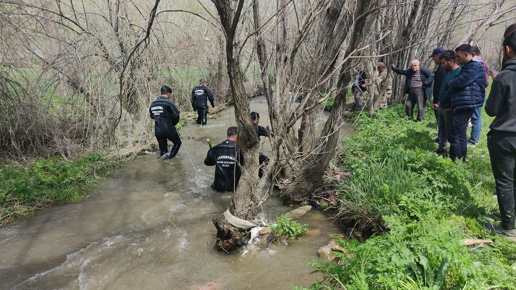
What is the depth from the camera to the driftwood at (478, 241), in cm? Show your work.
Edge pixels: (459, 242), (492, 242)
Actual size across the line of sight ≈ 34.3 cm
Size in the image = 492 − 459 = 33 px
Focal length ≈ 300 px
Depth = focal length × actual size ÷ size in the image = 300 × 34.3 ÷ 33 = 311.8 cm
